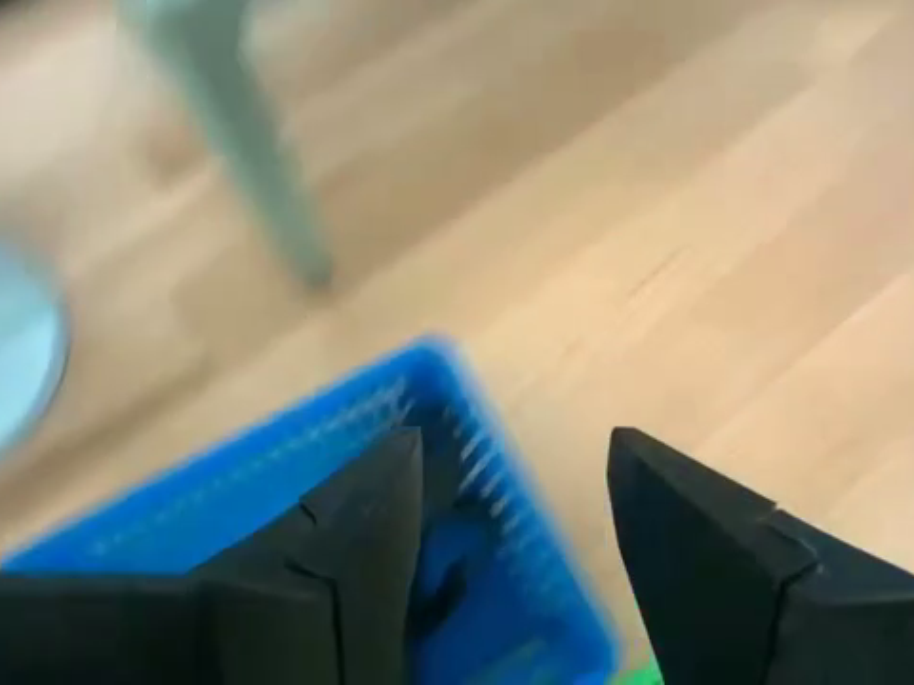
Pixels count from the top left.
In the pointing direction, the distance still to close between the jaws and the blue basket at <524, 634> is 3 inches.
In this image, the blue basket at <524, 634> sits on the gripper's right.
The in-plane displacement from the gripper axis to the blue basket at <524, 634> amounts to 1 inch to the right and 5 inches down.
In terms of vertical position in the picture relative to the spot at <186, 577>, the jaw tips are further up.
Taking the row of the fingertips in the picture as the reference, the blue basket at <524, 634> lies below it.
